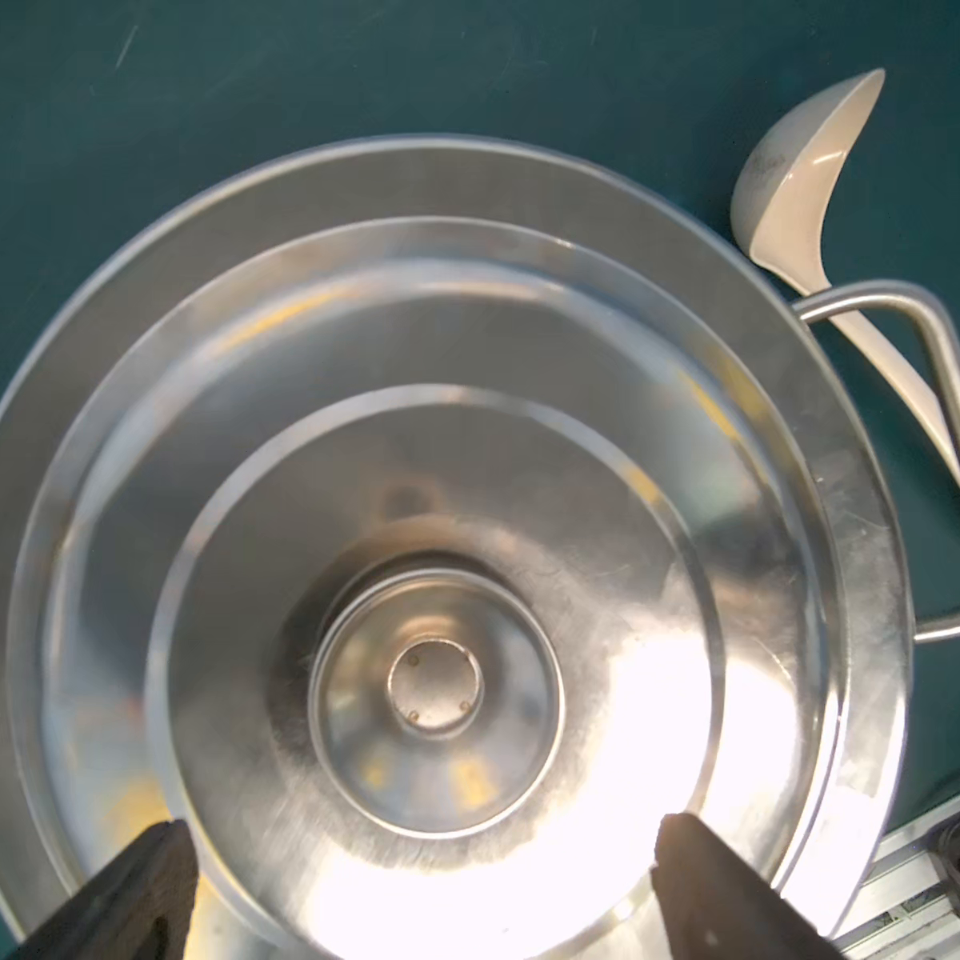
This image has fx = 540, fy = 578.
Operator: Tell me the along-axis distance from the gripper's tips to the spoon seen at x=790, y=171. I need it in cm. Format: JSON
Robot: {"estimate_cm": 23.1}
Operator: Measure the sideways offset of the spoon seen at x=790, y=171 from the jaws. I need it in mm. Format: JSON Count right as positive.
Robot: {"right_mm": 172}
